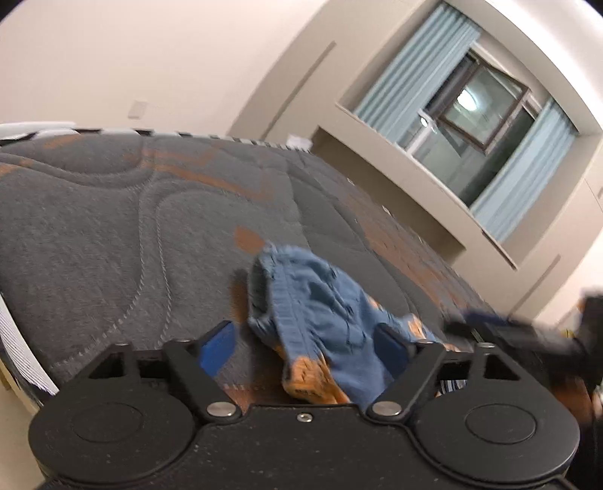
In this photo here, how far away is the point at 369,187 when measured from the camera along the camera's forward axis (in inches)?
85.18

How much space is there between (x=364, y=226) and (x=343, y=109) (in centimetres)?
134.9

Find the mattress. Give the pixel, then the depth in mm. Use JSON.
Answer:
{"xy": [112, 234], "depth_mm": 160}

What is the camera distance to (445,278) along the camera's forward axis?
99.0 cm

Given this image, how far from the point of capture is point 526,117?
1.970 m

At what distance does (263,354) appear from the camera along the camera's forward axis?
0.163 metres

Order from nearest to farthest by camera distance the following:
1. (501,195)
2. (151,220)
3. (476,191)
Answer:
(151,220) < (501,195) < (476,191)

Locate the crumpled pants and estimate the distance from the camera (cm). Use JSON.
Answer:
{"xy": [320, 316], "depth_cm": 17.0}

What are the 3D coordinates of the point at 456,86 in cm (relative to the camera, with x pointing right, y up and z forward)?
(136.7, 161.5, 195.9)

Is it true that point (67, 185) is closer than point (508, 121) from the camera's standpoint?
Yes

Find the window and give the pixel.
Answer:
(482,109)

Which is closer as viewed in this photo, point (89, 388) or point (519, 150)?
point (89, 388)

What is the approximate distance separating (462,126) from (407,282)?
2378 mm

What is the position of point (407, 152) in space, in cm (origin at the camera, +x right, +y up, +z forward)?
(88.6, 96.8, 224.9)

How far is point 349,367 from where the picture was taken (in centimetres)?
16.0

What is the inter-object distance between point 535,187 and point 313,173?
230.8 centimetres

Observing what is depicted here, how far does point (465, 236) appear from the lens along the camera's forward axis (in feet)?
5.823

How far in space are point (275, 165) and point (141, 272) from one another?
522 millimetres

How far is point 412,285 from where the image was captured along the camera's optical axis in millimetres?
573

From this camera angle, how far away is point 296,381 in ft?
0.429
